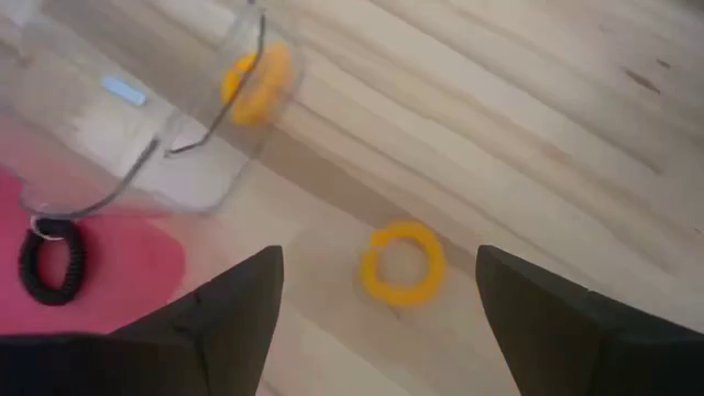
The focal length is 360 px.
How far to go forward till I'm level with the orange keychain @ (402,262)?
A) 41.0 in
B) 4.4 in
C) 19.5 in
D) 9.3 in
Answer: B
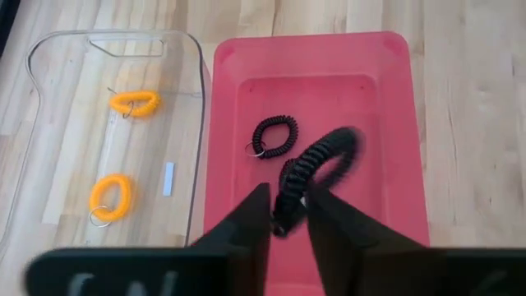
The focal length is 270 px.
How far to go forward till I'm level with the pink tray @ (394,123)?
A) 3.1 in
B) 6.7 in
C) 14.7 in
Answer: B
